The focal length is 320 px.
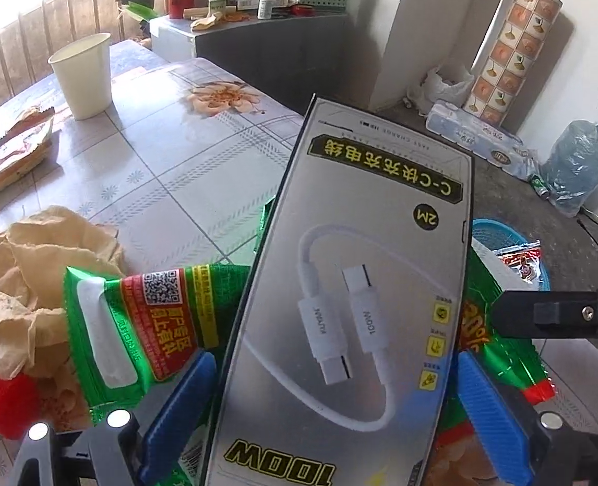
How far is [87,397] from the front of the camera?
0.366ft

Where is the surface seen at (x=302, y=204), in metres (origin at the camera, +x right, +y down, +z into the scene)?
(0.001, -0.014, 0.115)

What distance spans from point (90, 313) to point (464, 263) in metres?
0.155

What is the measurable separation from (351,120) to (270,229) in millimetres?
57

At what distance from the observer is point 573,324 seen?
0.083 metres

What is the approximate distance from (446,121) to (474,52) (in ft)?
1.709

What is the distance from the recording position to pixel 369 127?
12.5cm

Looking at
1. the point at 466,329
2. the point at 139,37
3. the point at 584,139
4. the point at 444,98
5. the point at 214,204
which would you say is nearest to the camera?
the point at 466,329

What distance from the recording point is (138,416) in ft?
0.228

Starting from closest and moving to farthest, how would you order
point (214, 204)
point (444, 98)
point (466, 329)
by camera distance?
point (466, 329), point (214, 204), point (444, 98)

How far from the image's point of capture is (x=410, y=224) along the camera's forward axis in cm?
11.2

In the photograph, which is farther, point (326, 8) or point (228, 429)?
point (326, 8)

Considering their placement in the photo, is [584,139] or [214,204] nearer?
[214,204]

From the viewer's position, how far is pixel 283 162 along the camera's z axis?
24.5 centimetres

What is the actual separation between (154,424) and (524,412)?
3.89 inches

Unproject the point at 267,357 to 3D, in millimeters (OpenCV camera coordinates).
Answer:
(-11, 37, 100)

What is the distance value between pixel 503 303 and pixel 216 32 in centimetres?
83.4

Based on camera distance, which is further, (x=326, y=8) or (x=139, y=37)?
(x=139, y=37)

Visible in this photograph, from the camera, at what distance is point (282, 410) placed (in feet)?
0.308

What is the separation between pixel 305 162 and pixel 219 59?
785 mm

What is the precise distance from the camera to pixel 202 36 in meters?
0.644

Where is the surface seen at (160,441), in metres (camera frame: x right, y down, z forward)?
(-0.037, 0.050, 0.065)

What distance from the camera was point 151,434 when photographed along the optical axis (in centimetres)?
6.4
